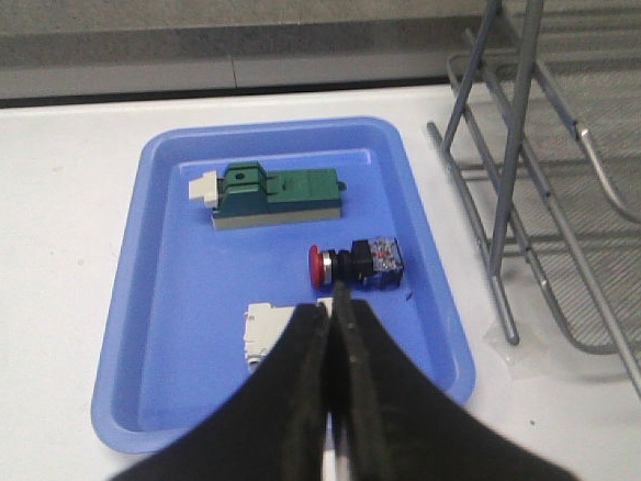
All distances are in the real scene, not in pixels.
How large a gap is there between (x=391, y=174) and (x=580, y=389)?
0.246m

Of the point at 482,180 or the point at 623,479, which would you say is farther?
the point at 482,180

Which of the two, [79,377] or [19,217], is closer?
[79,377]

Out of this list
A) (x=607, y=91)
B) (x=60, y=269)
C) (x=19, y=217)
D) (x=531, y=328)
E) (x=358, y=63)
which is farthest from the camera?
(x=358, y=63)

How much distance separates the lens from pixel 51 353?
1.411ft

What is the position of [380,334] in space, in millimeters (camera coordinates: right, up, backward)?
(11, -17, -99)

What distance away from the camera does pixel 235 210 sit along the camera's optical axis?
0.484 m

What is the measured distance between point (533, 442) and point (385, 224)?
216 millimetres

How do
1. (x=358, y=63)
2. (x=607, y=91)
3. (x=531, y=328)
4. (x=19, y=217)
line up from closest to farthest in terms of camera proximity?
1. (x=607, y=91)
2. (x=531, y=328)
3. (x=19, y=217)
4. (x=358, y=63)

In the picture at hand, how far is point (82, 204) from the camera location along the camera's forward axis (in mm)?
535

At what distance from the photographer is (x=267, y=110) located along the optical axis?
0.633 meters

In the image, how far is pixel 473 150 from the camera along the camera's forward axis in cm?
56.8

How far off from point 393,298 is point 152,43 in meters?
0.392

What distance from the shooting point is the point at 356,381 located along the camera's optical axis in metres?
0.083

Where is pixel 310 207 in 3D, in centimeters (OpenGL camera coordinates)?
(-1.0, 3.1, -49.2)

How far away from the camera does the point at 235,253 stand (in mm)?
484

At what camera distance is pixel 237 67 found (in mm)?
628

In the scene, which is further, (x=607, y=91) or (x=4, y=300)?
(x=4, y=300)

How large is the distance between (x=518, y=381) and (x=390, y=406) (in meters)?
0.368

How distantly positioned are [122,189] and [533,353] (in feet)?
1.346

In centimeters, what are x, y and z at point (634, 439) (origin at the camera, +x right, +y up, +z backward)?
(21.2, -13.4, -36.9)

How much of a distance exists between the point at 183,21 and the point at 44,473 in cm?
45.5

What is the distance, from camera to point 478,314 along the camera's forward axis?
1.455ft
